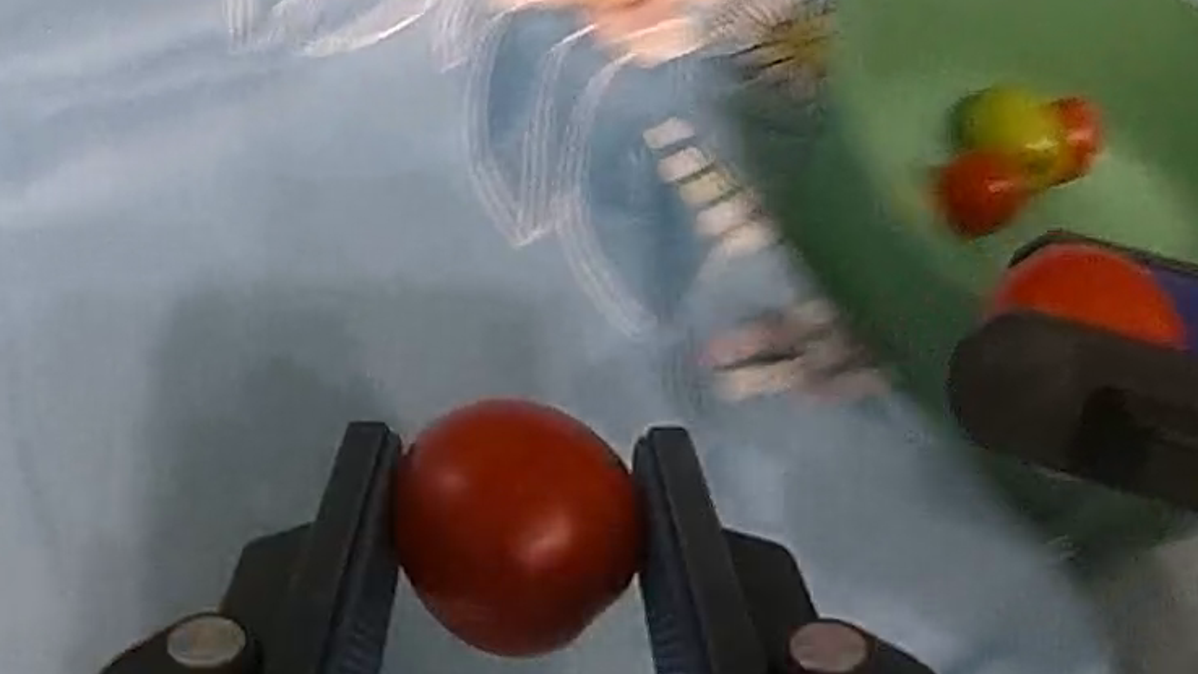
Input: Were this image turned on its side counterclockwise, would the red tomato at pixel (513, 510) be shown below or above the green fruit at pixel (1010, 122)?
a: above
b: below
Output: b
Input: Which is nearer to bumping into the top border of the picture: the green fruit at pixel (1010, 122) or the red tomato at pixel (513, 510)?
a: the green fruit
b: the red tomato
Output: a
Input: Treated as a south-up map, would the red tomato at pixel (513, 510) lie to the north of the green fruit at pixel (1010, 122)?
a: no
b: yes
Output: b
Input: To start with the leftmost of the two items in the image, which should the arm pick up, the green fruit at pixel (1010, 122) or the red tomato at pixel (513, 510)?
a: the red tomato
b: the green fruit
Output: a
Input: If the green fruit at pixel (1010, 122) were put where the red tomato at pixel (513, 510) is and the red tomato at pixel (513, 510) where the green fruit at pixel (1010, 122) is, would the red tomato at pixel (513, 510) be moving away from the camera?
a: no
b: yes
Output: b
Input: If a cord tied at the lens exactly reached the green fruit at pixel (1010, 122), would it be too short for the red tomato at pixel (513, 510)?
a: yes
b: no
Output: b
